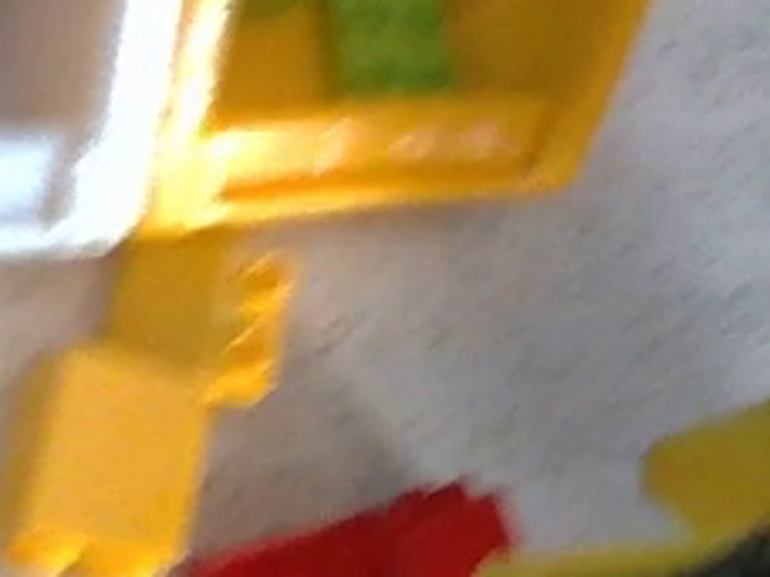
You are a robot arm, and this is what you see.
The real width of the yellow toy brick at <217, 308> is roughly 3.7cm.
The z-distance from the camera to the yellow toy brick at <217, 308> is 27.8cm.
